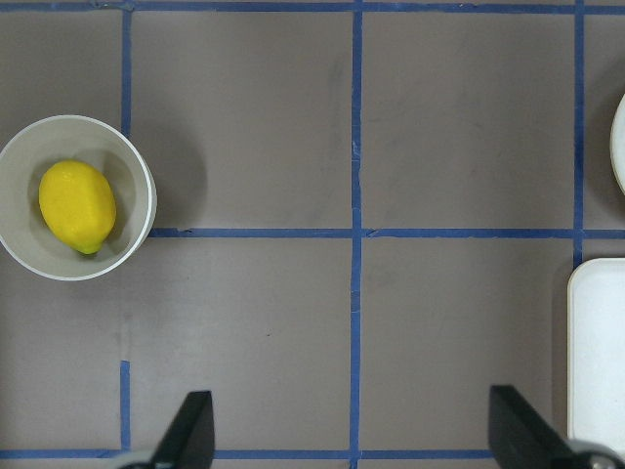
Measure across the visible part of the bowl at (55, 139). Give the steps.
True span ≈ 15.0 cm
Opposite edges: (78, 115), (78, 279)
Span in the image = 279 - 115 = 164 px
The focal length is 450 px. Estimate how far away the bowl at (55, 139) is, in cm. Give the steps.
Depth = focal length · true span / span in the image = 450 · 15.0 / 164 = 41.2 cm
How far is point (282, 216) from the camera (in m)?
0.480
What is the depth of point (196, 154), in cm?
47.7
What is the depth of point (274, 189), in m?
0.479
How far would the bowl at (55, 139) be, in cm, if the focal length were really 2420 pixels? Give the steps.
Depth = focal length · true span / span in the image = 2420 · 15.0 / 164 = 221.3 cm
